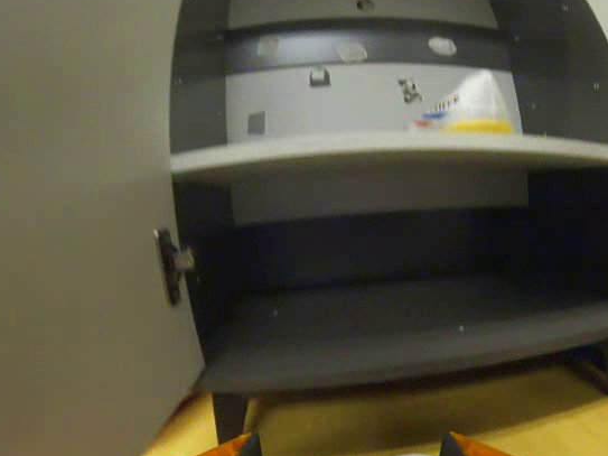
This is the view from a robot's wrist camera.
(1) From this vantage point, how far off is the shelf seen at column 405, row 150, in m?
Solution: Approximately 0.27 metres
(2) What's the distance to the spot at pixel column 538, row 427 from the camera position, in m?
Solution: Approximately 0.25 metres
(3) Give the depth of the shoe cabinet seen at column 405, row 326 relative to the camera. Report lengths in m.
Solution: Approximately 0.32 metres
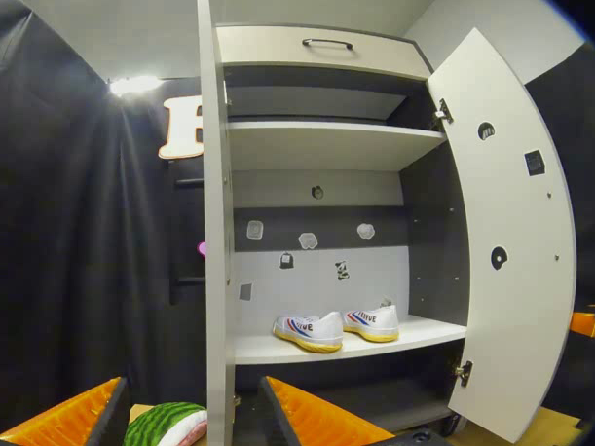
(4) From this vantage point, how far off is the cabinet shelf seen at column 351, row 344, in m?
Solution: Approximately 0.50 metres
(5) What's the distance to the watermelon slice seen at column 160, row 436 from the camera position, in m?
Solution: Approximately 0.40 metres
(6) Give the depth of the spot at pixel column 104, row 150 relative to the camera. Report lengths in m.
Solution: Approximately 0.89 metres
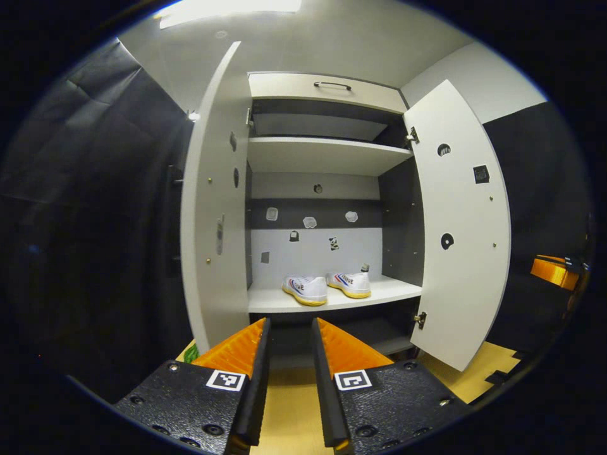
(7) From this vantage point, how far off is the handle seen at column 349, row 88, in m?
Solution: Approximately 0.46 metres
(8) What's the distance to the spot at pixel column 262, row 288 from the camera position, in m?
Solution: Approximately 0.58 metres
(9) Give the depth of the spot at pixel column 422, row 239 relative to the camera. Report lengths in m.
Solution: Approximately 0.47 metres
